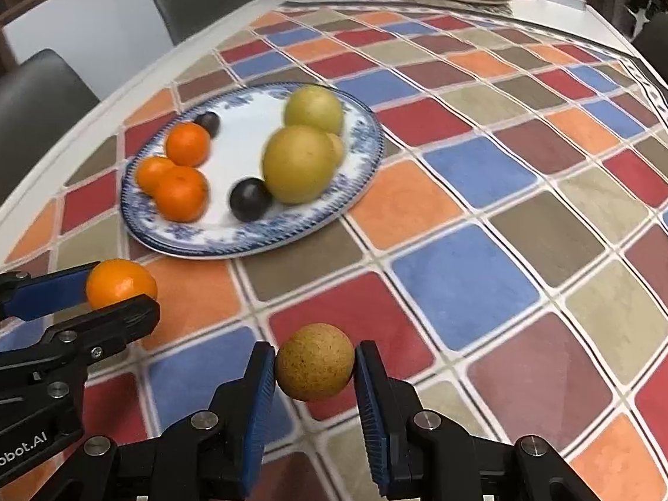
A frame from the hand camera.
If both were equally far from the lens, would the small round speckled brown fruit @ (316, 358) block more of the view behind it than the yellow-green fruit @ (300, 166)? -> No
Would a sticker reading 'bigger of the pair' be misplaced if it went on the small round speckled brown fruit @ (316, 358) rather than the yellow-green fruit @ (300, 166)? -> Yes
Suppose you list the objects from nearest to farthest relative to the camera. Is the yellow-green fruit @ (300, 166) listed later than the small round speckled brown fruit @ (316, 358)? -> Yes
